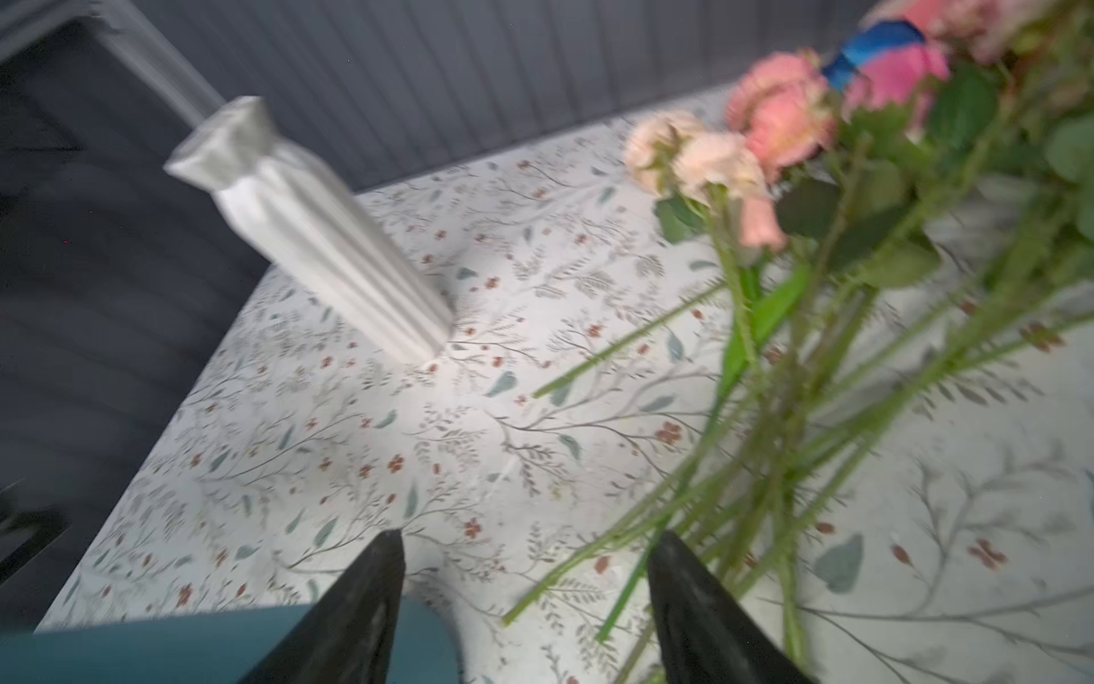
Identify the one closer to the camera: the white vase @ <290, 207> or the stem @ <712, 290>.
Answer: The white vase
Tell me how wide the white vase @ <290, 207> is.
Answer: 7.4 centimetres
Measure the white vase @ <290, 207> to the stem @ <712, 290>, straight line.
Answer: 32.5 centimetres
